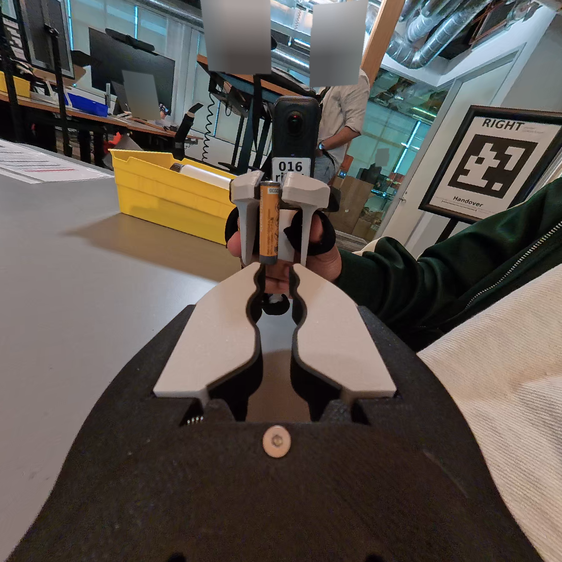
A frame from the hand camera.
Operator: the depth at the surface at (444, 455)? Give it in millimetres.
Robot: 51 millimetres, roughly.
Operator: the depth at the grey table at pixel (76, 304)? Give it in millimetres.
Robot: 221 millimetres, roughly.
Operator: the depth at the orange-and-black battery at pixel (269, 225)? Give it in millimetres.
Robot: 121 millimetres, roughly.
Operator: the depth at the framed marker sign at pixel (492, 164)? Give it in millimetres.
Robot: 703 millimetres, roughly.
